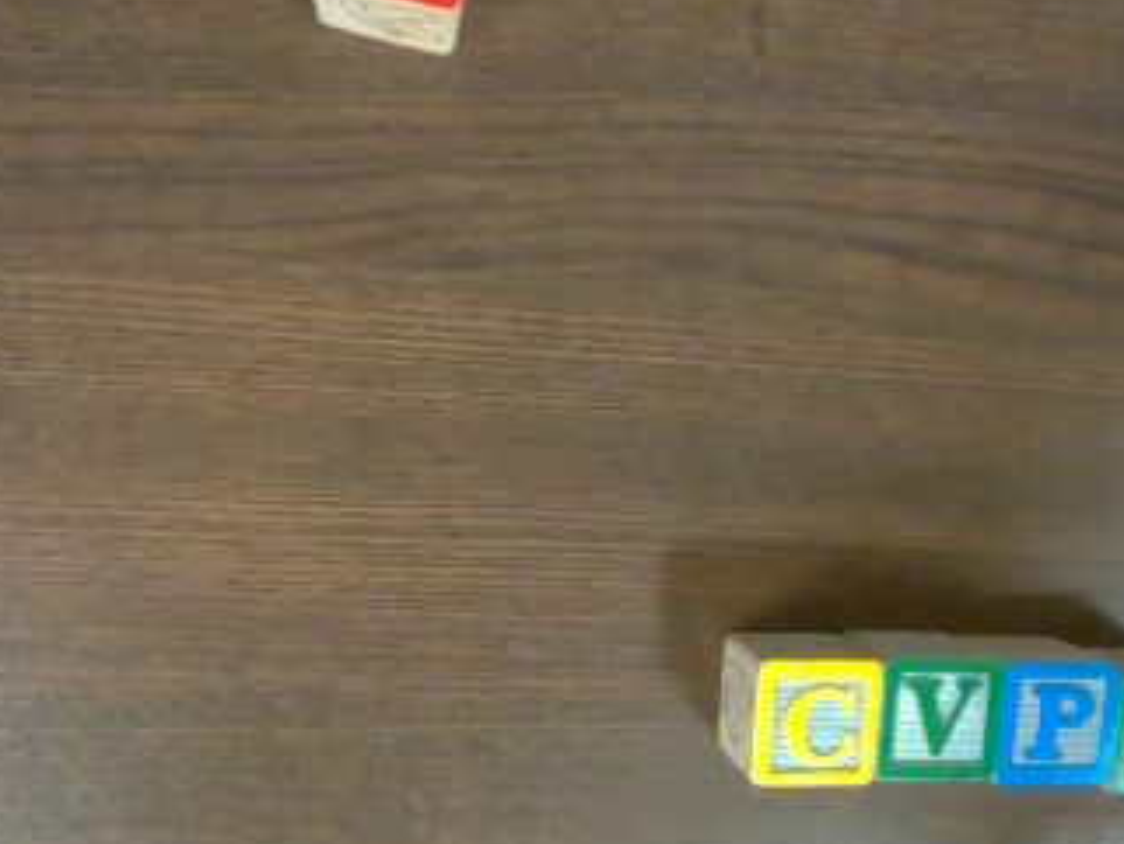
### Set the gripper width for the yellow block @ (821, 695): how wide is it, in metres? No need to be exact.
0.03 metres

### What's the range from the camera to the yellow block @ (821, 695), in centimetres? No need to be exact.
26 centimetres

